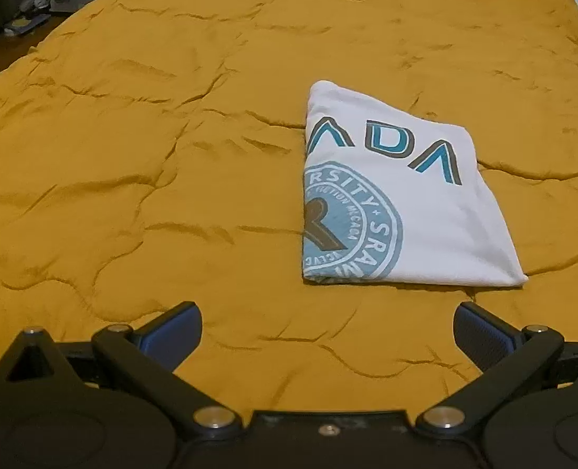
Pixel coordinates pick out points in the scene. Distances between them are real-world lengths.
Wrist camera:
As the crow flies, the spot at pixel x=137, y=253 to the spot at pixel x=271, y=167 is 19 cm.
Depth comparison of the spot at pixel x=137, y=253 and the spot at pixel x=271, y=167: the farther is the spot at pixel x=271, y=167.
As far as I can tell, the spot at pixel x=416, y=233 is 39 cm from the camera.
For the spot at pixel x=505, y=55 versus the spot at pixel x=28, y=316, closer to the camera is the spot at pixel x=28, y=316.
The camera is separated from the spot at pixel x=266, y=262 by 37 cm.
